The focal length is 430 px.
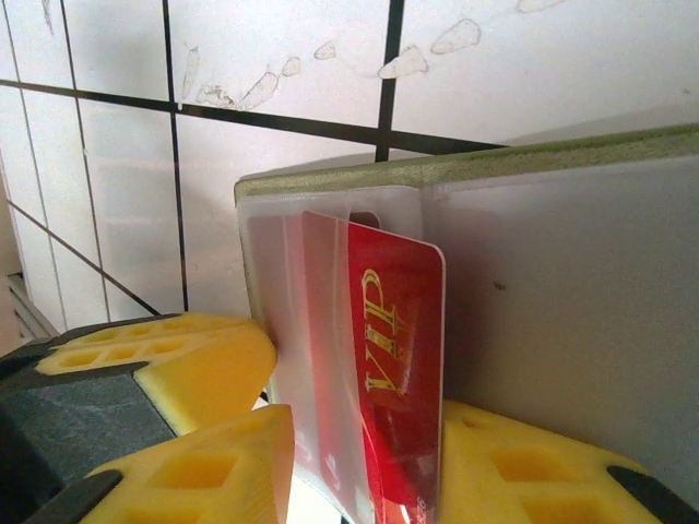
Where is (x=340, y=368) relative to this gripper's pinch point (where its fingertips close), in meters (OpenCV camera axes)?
(-0.004, -0.008, 0.017)

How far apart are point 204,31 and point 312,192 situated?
0.072 m

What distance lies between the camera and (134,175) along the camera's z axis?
0.195m

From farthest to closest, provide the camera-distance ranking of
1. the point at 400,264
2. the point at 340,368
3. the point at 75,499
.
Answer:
the point at 340,368
the point at 400,264
the point at 75,499

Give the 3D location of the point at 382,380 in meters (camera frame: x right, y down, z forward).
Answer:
(0.007, 0.025, 0.094)

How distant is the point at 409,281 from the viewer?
82mm

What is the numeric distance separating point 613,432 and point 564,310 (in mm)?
24

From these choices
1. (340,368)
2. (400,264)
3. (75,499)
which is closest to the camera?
(75,499)

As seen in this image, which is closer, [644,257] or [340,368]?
[644,257]

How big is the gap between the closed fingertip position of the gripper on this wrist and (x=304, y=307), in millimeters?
39

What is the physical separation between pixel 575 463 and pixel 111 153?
0.223 metres

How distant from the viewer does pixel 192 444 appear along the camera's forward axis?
2.86 inches

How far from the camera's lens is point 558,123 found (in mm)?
76

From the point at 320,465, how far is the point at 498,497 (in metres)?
0.086

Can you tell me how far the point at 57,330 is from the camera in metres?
0.372

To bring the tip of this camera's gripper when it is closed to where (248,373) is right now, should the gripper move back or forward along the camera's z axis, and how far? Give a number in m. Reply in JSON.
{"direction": "forward", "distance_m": 0.033}

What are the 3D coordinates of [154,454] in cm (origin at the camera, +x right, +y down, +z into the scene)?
(-3.2, 3.1, 7.0)

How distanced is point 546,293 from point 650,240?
0.018m

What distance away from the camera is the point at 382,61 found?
0.097 meters

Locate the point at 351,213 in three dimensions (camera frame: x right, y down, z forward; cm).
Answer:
(0.0, -1.3, 10.2)

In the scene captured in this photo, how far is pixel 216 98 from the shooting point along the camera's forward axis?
0.141 metres

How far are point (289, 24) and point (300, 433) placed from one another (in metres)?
0.120

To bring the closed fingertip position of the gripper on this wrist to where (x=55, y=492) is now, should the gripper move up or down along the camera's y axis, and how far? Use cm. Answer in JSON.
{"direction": "down", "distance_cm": 2.4}

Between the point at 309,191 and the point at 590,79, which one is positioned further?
the point at 309,191

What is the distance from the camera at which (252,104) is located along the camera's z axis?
0.130 meters

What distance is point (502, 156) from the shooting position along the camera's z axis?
0.263 feet
